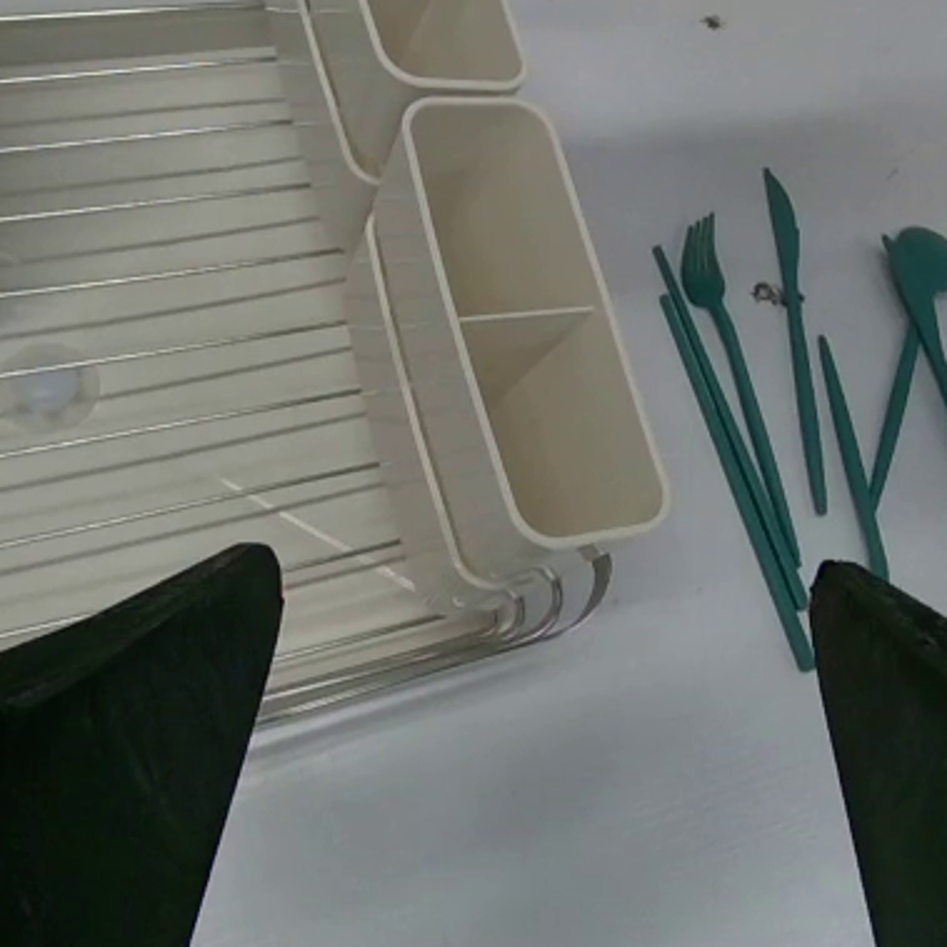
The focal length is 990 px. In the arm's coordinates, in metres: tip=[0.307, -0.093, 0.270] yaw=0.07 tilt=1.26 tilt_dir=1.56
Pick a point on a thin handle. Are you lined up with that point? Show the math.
Thin handle: at (720, 313)
Where the gripper would land if it went straight down: (388, 734)
Error right in the picture ≈ 0.141 m
Error up in the picture ≈ 0.202 m
Picture right, in the arm's axes = (cos(yaw), sin(yaw)) = (cos(0.07), sin(0.07)) = (0.998, 0.070)
Picture up, in the arm's axes = (-sin(yaw), cos(yaw)) = (-0.070, 0.998)
Move = error right × picture right + error up × picture up = 0.141 × (0.998, 0.070) + 0.202 × (-0.070, 0.998) = (0.127, 0.211) m
Goal = tip + move = (0.307, -0.093) + (0.127, 0.211) = (0.434, 0.118) m
Length of the move = √(0.127² + 0.211²) = 0.246 m
Lined up (within 0.02 m)? 0.246 ≥ 0.02, so no
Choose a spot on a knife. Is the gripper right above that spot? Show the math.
Knife: at (788, 238)
Where the gripper would land if it went straight down: (388, 734)
Error right in the picture ≈ 0.183 m
Error up in the picture ≈ 0.255 m
Picture right, in the arm's axes = (cos(yaw), sin(yaw)) = (cos(0.07), sin(0.07)) = (0.998, 0.070)
Picture up, in the arm's axes = (-sin(yaw), cos(yaw)) = (-0.070, 0.998)
Move = error right × picture right + error up × picture up = 0.183 × (0.998, 0.070) + 0.255 × (-0.070, 0.998) = (0.165, 0.267) m
Goal = tip + move = (0.307, -0.093) + (0.165, 0.267) = (0.472, 0.174) m
Length of the move = √(0.165² + 0.267²) = 0.314 m
Lined up (within 0.02 m)? 0.314 ≥ 0.02, so no
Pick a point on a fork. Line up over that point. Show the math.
Fork: at (698, 271)
Where the gripper would land if it went straight down: (388, 734)
Error right in the picture ≈ 0.132 m
Error up in the picture ≈ 0.224 m
Picture right, in the arm's axes = (cos(yaw), sin(yaw)) = (cos(0.07), sin(0.07)) = (0.998, 0.070)
Picture up, in the arm's axes = (-sin(yaw), cos(yaw)) = (-0.070, 0.998)
Move = error right × picture right + error up × picture up = 0.132 × (0.998, 0.070) + 0.224 × (-0.070, 0.998) = (0.116, 0.233) m
Goal = tip + move = (0.307, -0.093) + (0.116, 0.233) = (0.423, 0.140) m
Length of the move = √(0.116² + 0.233²) = 0.260 m
Already lined up (within 0.02 m)? 0.260 ≥ 0.02, so no
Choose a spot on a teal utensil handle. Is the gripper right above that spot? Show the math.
Teal utensil handle: at (743, 495)
Where the gripper would land if it went straight down: (388, 734)
Error right in the picture ≈ 0.153 m
Error up in the picture ≈ 0.113 m
Picture right, in the arm's axes = (cos(yaw), sin(yaw)) = (cos(0.07), sin(0.07)) = (0.998, 0.070)
Picture up, in the arm's axes = (-sin(yaw), cos(yaw)) = (-0.070, 0.998)
Move = error right × picture right + error up × picture up = 0.153 × (0.998, 0.070) + 0.113 × (-0.070, 0.998) = (0.145, 0.123) m
Goal = tip + move = (0.307, -0.093) + (0.145, 0.123) = (0.452, 0.030) m
Length of the move = √(0.145² + 0.123²) = 0.190 m
Lined up (within 0.02 m)? 0.190 ≥ 0.02, so no
